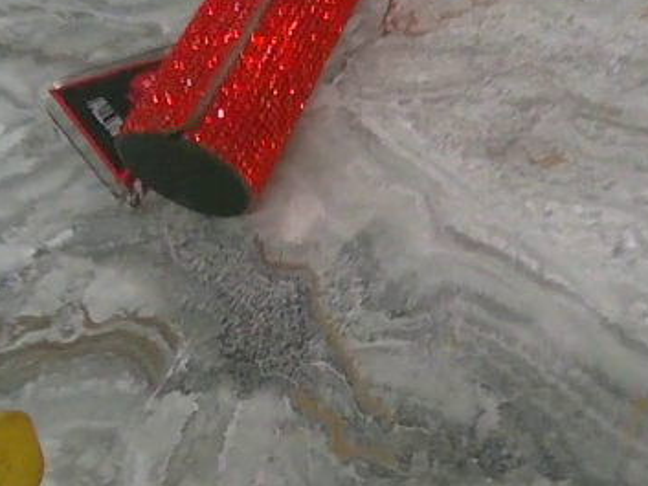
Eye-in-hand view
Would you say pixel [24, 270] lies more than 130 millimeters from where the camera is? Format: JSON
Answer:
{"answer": true}
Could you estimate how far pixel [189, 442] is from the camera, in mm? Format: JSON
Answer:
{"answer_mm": 168}
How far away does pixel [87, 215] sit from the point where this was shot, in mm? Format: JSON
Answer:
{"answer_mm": 217}
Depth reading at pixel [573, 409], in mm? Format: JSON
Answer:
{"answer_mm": 146}
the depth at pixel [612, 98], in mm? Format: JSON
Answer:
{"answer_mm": 185}
